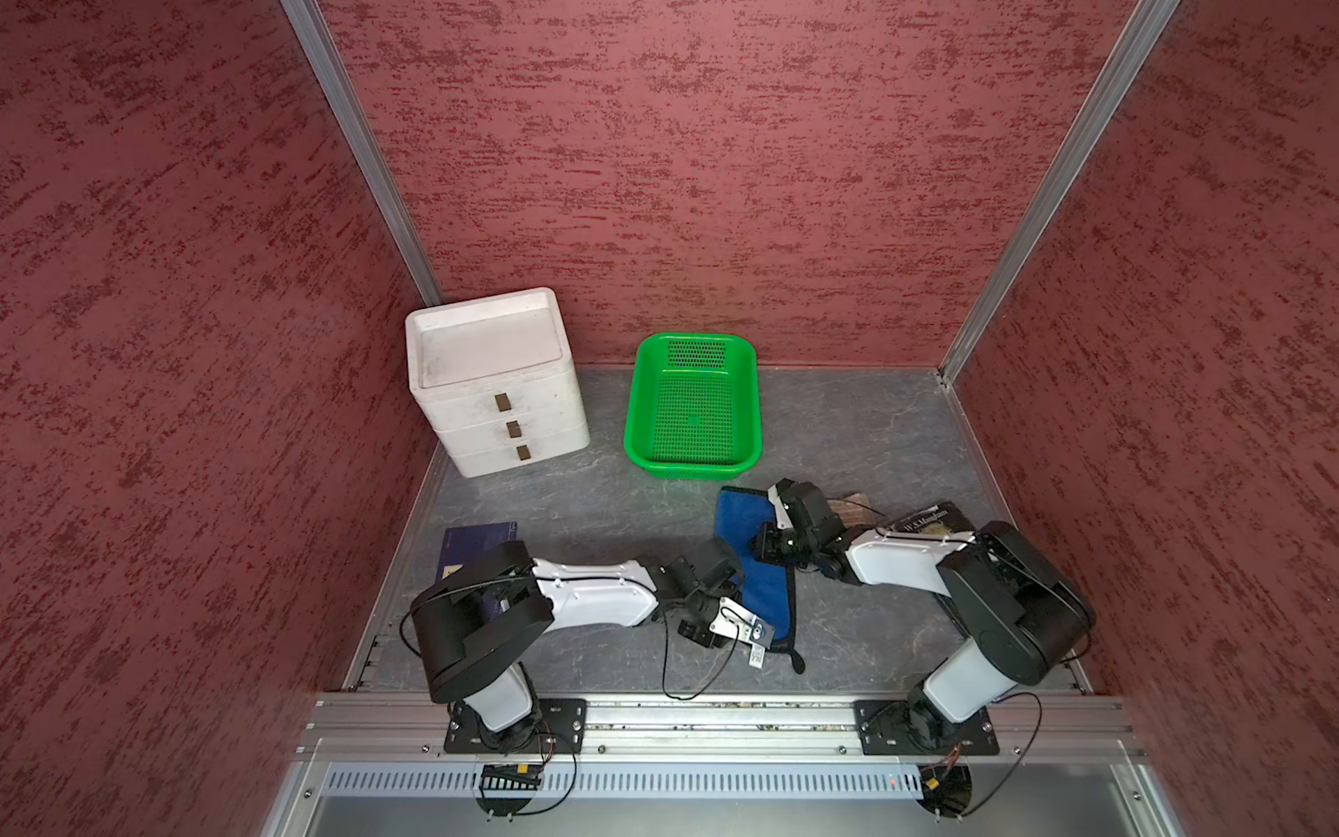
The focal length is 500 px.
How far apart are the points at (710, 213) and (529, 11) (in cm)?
40.6
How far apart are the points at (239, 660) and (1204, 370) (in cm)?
129.5
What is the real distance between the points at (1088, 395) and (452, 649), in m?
0.997
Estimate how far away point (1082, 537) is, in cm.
86.1
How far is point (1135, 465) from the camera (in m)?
0.757
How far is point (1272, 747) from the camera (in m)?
0.582
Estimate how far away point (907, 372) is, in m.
1.235
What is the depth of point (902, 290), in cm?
109.8
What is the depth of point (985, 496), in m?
1.024
